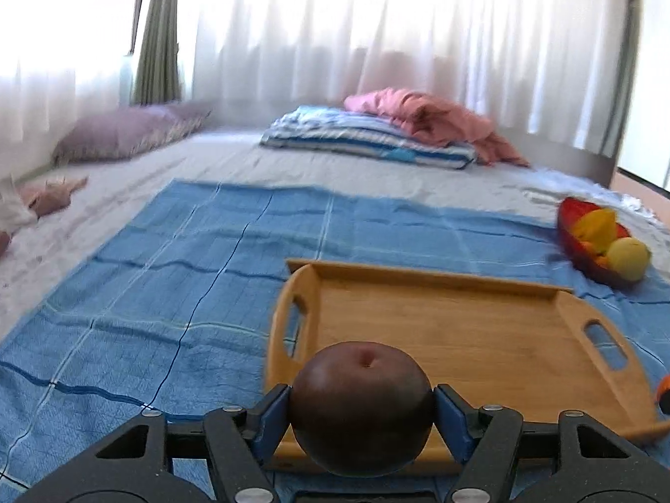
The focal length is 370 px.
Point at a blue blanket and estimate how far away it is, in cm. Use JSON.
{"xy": [164, 320], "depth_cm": 32.9}
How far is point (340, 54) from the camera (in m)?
1.398
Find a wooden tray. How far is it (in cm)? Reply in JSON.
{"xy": [508, 343], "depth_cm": 36.6}
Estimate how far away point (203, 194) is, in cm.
59.9
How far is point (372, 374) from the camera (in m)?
0.124
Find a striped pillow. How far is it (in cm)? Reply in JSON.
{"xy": [307, 128], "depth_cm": 112.4}
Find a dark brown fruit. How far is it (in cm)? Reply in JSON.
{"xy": [362, 412], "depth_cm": 11.7}
